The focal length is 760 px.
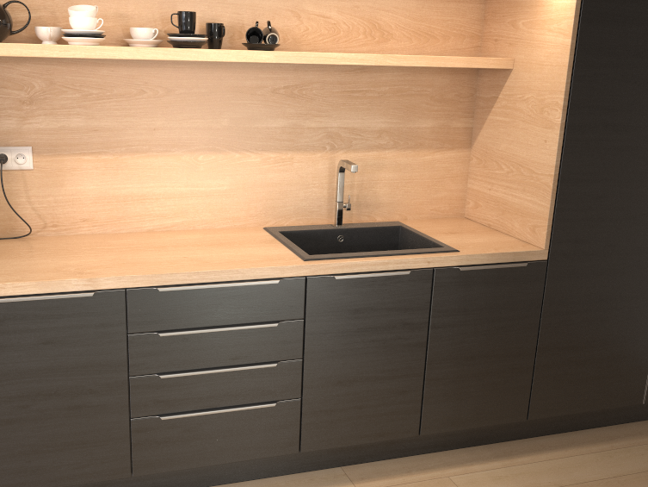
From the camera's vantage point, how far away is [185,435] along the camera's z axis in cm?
264

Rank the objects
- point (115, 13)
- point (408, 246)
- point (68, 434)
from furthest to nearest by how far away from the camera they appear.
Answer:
point (408, 246) → point (115, 13) → point (68, 434)

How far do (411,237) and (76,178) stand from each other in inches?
53.6

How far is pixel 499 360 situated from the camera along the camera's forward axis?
10.0ft

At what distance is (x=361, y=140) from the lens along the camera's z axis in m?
3.25

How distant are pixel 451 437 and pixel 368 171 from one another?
1162 mm

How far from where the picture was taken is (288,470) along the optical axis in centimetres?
289

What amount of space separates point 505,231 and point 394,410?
2.94 ft

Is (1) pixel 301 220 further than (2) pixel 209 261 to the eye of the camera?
Yes

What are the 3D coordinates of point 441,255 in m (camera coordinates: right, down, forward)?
(0.43, 0.05, 2.85)

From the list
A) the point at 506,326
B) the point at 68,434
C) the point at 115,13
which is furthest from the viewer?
the point at 506,326

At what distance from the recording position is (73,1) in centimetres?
272

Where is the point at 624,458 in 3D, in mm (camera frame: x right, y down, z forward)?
(1227, 881, 3146)

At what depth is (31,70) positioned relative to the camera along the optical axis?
2.73 meters

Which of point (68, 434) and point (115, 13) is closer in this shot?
point (68, 434)

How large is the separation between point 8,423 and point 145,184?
1038mm

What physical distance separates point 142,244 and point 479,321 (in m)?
1.32

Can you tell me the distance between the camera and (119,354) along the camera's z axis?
2.48 metres

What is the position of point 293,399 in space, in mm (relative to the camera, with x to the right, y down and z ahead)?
(-113, 569, 2764)

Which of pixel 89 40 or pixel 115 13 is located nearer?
pixel 89 40

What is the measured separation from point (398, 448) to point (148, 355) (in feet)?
3.68

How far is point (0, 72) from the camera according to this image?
8.83ft

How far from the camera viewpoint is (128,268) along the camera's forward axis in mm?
2510
